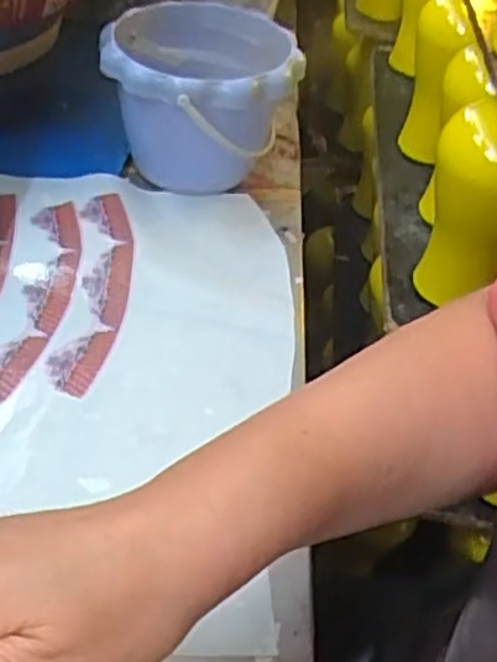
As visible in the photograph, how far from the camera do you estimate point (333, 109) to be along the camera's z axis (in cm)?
145.5

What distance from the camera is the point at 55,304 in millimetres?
546

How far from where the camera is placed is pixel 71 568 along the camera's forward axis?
243mm

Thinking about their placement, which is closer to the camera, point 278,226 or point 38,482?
point 38,482

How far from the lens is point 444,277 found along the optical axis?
2.286ft

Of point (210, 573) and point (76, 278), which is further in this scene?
point (76, 278)

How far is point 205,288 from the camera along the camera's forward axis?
57.6 centimetres

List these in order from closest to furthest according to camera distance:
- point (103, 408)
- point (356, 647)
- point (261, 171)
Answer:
point (356, 647) < point (103, 408) < point (261, 171)

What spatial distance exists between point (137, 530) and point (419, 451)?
13.2 cm

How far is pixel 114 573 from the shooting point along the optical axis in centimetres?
24.6

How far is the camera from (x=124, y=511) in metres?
0.27

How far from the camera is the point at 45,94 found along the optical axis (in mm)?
746

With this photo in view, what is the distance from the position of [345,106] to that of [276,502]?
4.208 ft

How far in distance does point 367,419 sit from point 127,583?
126 mm

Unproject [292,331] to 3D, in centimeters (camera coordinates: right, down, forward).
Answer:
(3.0, 0.0, 54.1)

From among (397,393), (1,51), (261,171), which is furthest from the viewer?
(261,171)

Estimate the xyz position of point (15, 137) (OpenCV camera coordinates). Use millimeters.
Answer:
(-207, -172, 682)

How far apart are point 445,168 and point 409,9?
0.51 m

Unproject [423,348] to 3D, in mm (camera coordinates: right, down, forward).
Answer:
(80, 8, 364)

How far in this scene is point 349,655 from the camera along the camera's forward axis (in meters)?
0.41

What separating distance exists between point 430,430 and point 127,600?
0.497ft

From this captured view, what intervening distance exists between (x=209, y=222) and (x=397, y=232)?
0.23 m

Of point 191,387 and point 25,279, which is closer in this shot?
point 191,387
